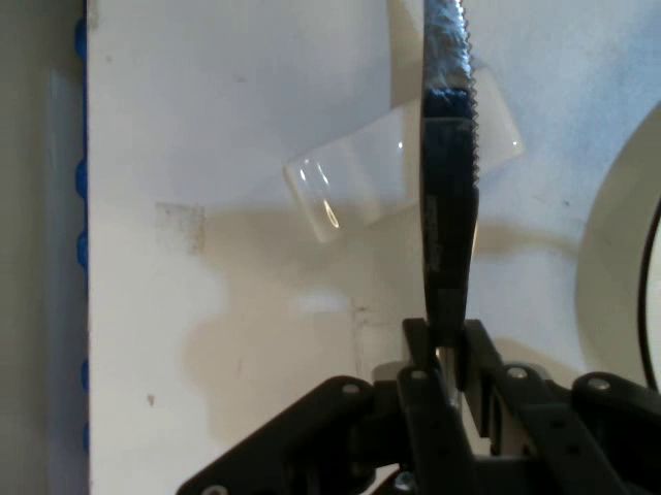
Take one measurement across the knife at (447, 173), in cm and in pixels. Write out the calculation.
Physical span ≈ 1.3 cm
Opposite edges: (420, 173), (476, 173)
Apparent span = 476 − 420 = 56 px
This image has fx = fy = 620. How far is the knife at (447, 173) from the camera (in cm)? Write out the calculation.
Distance from the camera = focal length × physical span ÷ apparent span = 620 × 1.3 ÷ 56 = 14.4 cm
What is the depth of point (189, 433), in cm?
24.5
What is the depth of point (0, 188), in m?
0.516
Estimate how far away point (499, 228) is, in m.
0.213
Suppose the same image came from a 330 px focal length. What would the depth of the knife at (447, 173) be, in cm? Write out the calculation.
Distance from the camera = focal length × physical span ÷ apparent span = 330 × 1.3 ÷ 56 = 7.7 cm
